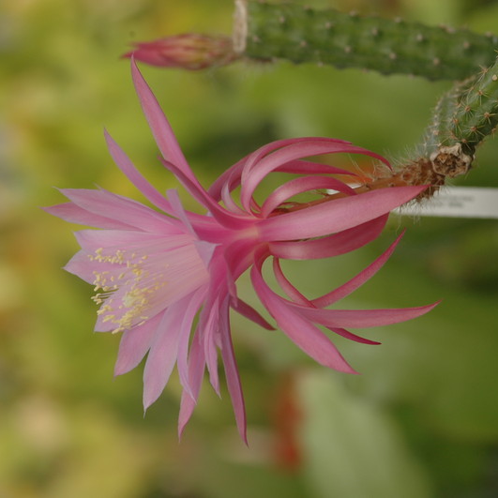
Question: Measured side to side, is the cluster of yellow stamen larger than 4 cm? Return a boolean.
Answer: false

Question: The pink flower bud at pixel (x=185, y=52) — how wide is it in reality? Roughly is fine.
Answer: 1 cm

Question: So how far is the narrow pink petal at pixel (x=335, y=214) from the white plant label at pixel (x=479, y=203)? Roughly is fine.
Answer: 6 cm

Question: Which is nearer to the camera, would you say: the narrow pink petal at pixel (x=335, y=214) or the white plant label?
Answer: the narrow pink petal

Question: what length is the pink flower bud at pixel (x=185, y=52)
Roughly is fine.
Answer: 3 cm

